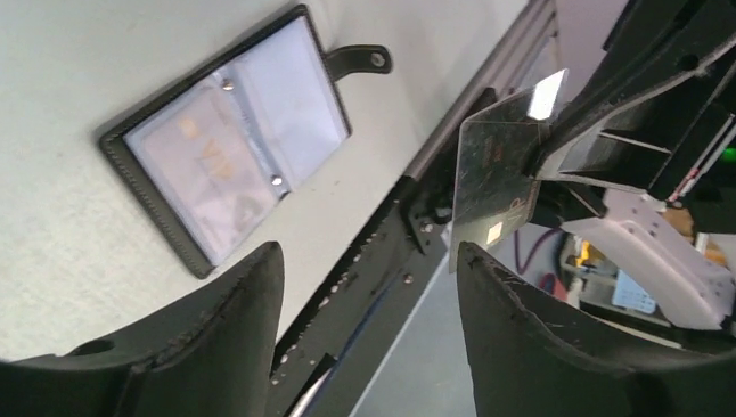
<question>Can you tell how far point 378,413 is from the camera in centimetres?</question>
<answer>approximately 50.3 cm</answer>
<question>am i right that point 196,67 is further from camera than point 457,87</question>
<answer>nope</answer>
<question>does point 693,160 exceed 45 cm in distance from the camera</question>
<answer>nope</answer>
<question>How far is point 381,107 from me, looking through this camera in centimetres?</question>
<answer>approximately 40.9 cm</answer>
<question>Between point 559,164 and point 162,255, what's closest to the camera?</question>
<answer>point 559,164</answer>
